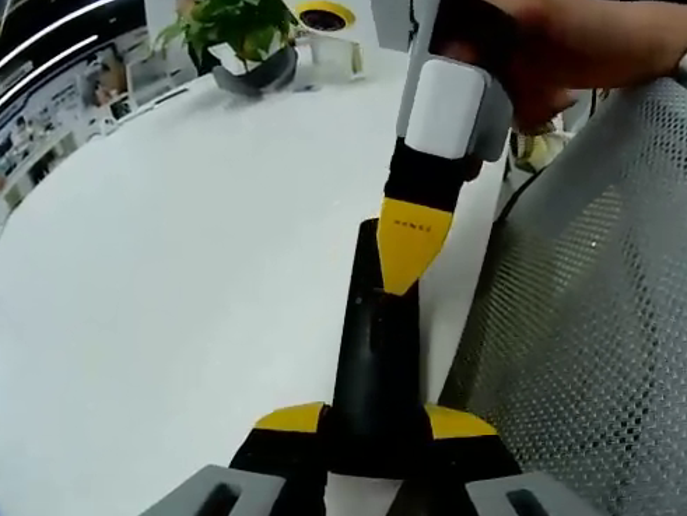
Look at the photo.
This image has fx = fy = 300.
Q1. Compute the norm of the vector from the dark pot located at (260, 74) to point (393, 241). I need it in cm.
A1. About 57.2 centimetres, straight-line.

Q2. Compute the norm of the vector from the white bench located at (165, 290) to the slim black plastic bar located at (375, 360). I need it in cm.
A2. About 16.0 centimetres, straight-line.

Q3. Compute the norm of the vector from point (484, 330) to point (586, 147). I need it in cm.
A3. About 12.9 centimetres, straight-line.

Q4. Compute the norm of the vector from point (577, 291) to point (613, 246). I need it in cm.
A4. About 2.8 centimetres, straight-line.

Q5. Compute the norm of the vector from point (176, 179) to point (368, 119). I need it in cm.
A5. About 25.3 centimetres, straight-line.

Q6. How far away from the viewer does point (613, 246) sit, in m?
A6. I'd say 0.090 metres.

